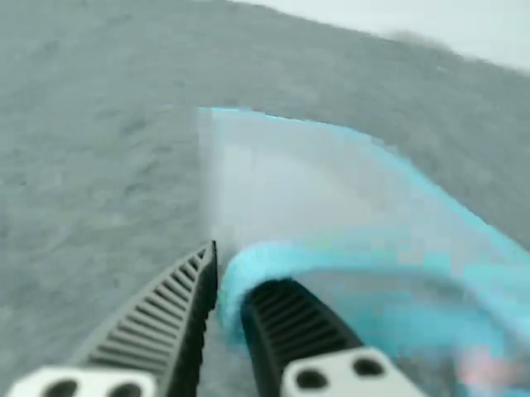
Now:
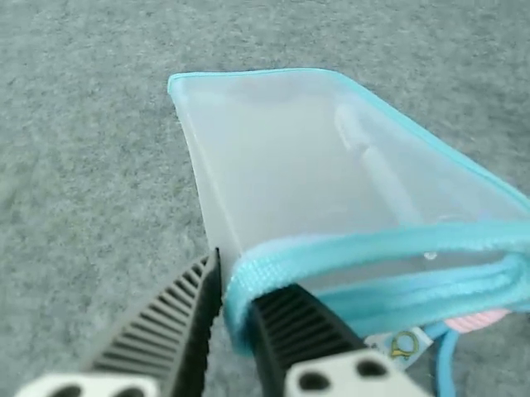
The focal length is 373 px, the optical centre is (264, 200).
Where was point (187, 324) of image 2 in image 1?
on the gripper
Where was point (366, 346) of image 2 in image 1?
on the gripper
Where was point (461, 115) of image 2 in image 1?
out of view
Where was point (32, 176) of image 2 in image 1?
[161, 161]
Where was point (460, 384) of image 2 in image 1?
out of view
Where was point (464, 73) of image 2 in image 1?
out of view
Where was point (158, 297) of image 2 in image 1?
on the gripper
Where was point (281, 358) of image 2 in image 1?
on the gripper
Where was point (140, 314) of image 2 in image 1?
on the gripper
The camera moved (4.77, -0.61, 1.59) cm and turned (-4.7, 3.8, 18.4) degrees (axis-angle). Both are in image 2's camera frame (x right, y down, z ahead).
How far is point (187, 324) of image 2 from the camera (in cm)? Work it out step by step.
Same point in image 1: it moves with the camera, so can't triangulate
Depth ≈ 9.3 cm
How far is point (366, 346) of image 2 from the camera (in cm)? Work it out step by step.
Same point in image 1: it moves with the camera, so can't triangulate
Depth ≈ 8.2 cm
